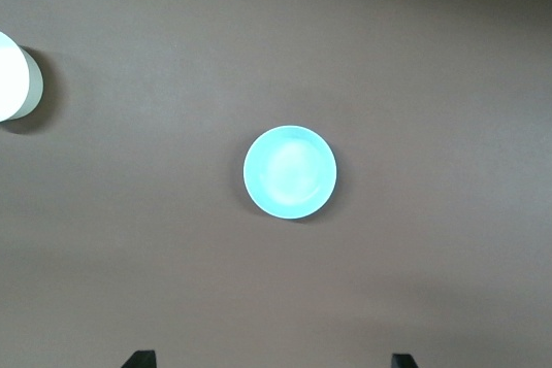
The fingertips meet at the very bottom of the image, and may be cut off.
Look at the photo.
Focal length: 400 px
The gripper tips — how far from the blue bowl located at (288, 163)? Use a full sentence. Answer: The distance separating the blue bowl located at (288, 163) from the fingertips is 41.1 cm.
